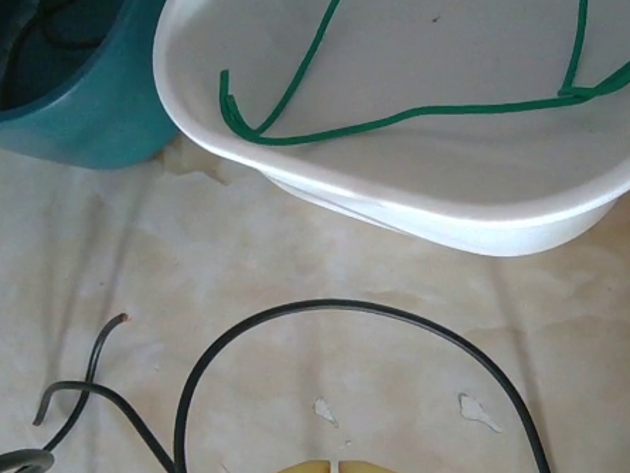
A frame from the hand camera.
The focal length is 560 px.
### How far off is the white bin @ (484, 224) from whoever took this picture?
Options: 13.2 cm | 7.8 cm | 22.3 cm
13.2 cm

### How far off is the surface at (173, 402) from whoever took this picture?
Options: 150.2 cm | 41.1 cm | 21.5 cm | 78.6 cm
21.5 cm

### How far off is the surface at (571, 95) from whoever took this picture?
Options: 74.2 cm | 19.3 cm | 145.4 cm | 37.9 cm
19.3 cm

